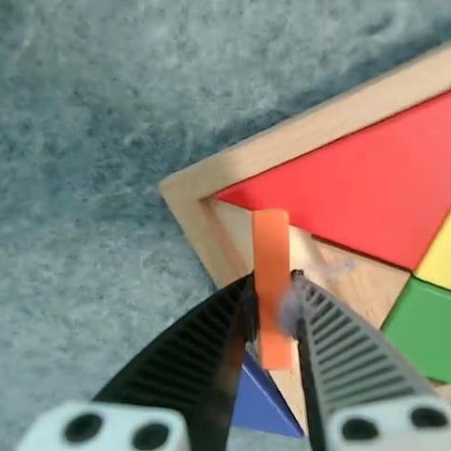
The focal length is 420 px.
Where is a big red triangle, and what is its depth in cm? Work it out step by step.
Pixel: (376, 192)
Endpoints: (373, 125), (427, 248)
Span in pixels = √((427 - 373)² + (248 - 125)²) = 134 px
True span ≈ 4.3 cm
Distance from the camera = focal length × true span / span in pixels = 420 × 4.3 / 134 = 13.5 cm
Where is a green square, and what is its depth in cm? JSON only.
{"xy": [435, 324], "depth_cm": 14.5}
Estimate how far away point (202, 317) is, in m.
0.108
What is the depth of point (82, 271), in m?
0.156
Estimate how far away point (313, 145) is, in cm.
12.3
